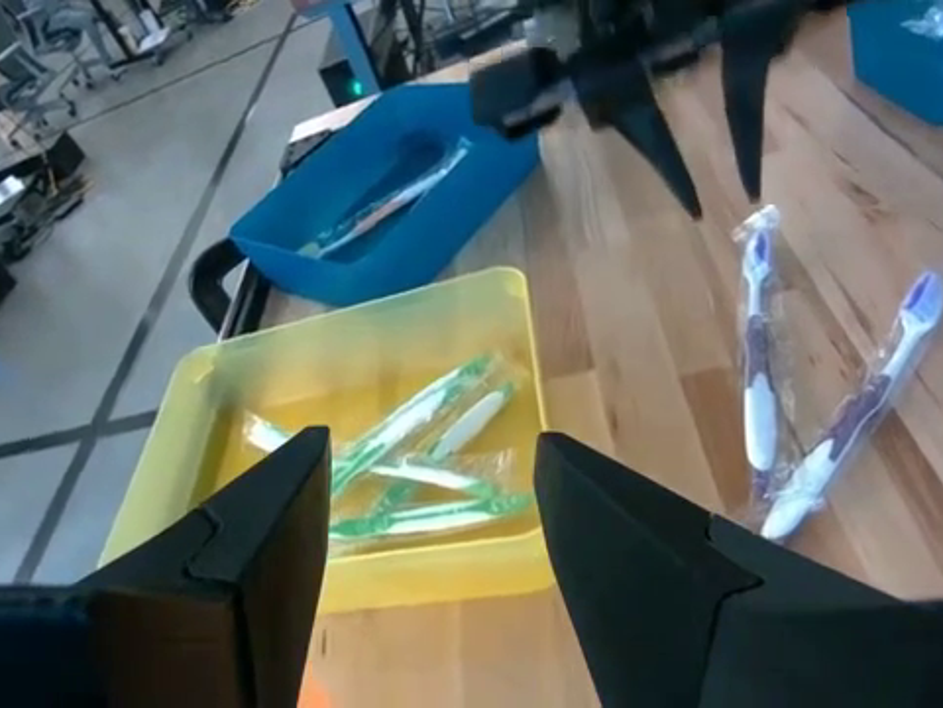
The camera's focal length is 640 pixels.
Which way should the end effector shift to line up with the yellow bin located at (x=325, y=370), left or right? My answer: left.
How far to go forward till I'm level with the yellow bin in cm? 33.9 cm more.
